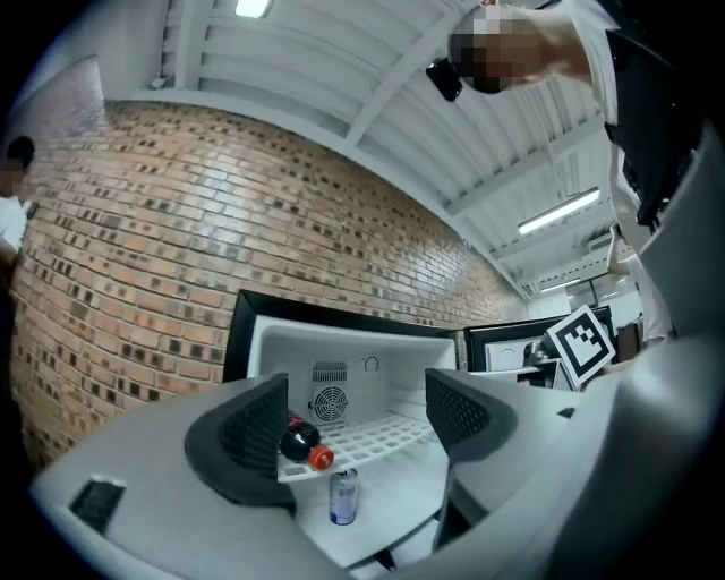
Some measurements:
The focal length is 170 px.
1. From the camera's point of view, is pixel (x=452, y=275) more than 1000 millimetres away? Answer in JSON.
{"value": true}
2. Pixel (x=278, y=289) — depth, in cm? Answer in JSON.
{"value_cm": 62.8}
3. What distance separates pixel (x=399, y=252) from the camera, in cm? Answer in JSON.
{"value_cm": 112.7}
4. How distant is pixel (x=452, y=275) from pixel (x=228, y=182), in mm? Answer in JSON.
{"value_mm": 1782}
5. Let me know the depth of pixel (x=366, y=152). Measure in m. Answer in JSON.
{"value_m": 1.360}
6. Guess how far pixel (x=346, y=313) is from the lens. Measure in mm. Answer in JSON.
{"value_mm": 209}
